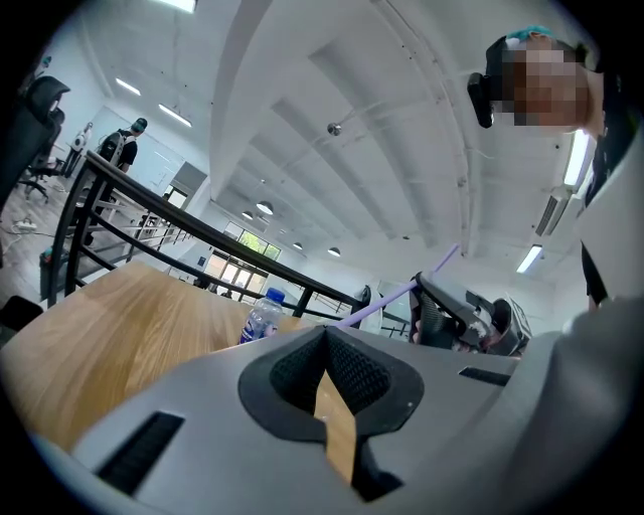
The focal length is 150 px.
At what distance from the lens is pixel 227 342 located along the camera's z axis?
35.1 cm

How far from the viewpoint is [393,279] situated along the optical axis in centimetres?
531.7

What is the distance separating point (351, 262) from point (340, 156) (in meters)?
4.215

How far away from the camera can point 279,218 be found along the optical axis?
6.844 m

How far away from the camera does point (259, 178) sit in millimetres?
4864

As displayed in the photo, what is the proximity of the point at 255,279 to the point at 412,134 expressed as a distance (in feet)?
25.304

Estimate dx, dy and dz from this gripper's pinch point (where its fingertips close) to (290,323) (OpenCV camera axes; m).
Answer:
(-0.192, 0.314, 0.659)

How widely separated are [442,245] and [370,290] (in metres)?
4.891

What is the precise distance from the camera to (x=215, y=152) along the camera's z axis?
2113 millimetres

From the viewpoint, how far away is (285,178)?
14.850ft

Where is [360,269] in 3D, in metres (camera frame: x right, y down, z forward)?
(1.494, 0.561, 6.134)

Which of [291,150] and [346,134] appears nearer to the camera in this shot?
[346,134]

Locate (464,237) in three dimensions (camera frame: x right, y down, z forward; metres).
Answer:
(3.734, -0.470, 3.201)

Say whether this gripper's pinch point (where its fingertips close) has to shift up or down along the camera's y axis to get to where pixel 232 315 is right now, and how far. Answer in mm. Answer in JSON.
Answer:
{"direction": "down", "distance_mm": 182}

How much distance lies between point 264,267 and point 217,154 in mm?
2991

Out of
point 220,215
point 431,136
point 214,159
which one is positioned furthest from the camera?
point 220,215

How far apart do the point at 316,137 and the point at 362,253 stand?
4.563 metres

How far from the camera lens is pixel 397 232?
510.9 cm

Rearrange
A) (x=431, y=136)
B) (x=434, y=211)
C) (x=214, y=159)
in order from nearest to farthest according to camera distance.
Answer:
(x=431, y=136)
(x=214, y=159)
(x=434, y=211)

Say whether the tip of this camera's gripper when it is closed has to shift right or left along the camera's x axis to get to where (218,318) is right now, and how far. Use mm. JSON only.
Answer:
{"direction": "left", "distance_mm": 374}

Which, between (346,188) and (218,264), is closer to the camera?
(346,188)

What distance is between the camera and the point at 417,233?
464.7 cm

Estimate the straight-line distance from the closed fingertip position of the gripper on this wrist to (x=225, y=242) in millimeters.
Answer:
810

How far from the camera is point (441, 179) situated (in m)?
2.514

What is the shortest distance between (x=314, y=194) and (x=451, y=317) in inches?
200.28

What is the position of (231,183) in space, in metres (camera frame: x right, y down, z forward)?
(-3.761, -2.935, 5.301)
